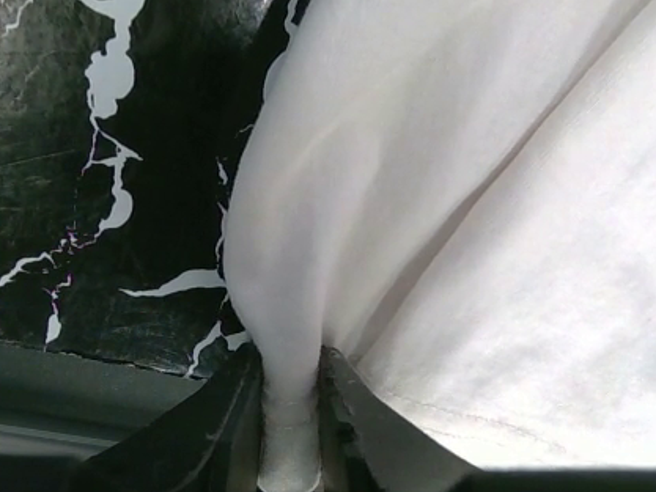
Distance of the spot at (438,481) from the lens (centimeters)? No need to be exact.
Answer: 7 cm
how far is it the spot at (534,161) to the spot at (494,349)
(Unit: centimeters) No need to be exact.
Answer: 5 cm
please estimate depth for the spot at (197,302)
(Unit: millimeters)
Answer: 139 mm
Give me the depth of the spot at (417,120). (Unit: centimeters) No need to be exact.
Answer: 13 cm
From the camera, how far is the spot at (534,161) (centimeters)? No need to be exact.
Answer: 14 cm
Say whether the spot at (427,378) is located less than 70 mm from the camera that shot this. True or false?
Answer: false
